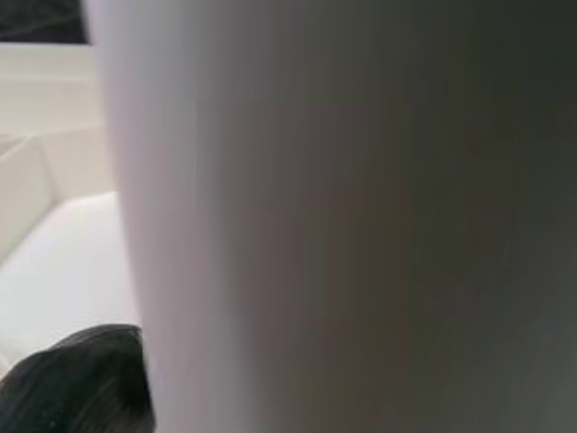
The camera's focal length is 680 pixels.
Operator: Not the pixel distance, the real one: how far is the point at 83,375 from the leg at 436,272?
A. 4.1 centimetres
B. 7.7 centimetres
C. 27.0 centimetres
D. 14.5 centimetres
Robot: A
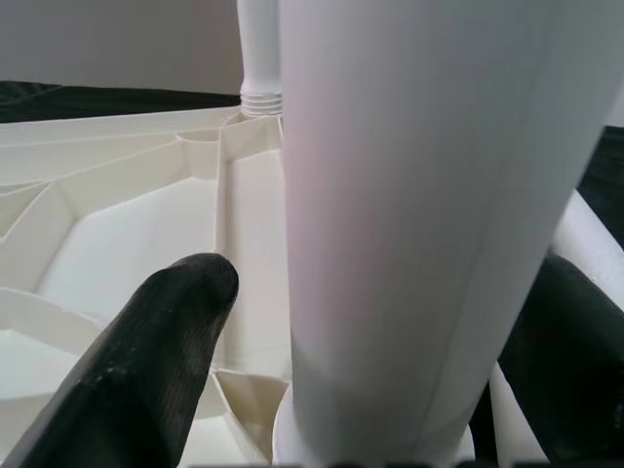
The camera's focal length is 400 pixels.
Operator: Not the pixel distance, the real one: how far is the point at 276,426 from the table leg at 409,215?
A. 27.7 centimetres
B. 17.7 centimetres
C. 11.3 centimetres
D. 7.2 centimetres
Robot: D
